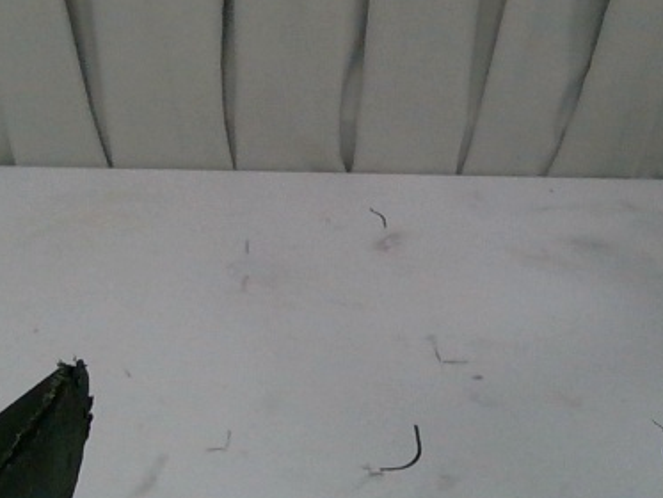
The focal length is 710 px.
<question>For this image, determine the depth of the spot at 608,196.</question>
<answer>694 mm</answer>
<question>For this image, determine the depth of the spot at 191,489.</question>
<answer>387 mm</answer>
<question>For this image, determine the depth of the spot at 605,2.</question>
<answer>610 mm</answer>
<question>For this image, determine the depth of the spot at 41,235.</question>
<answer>589 mm</answer>
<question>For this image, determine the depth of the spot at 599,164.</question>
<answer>706 mm</answer>
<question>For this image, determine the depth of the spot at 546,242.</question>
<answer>617 mm</answer>
